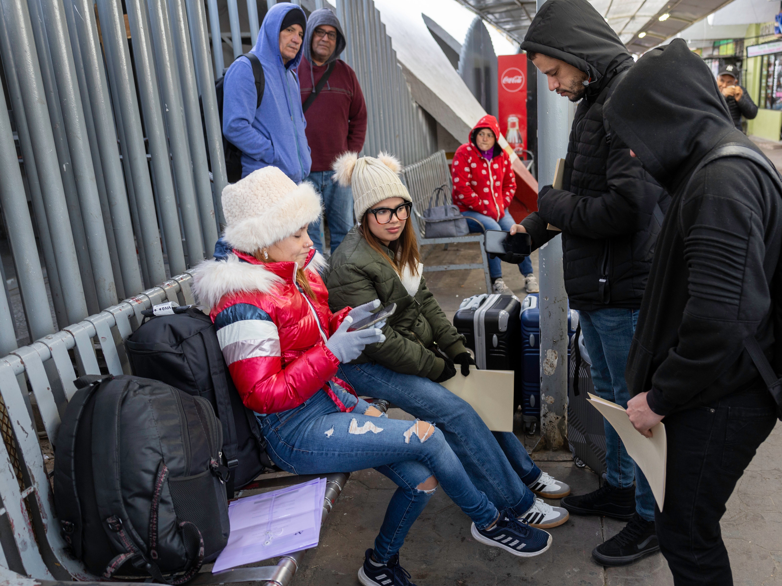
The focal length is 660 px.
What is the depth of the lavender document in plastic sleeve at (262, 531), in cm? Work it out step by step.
Edges: (212, 572), (326, 479)
True span ≈ 44.6 cm
Span in the image = √((326 - 212)² + (572 - 479)²) = 147 px
Depth = focal length · true span / span in the image = 660 · 44.6 / 147 = 200.2 cm
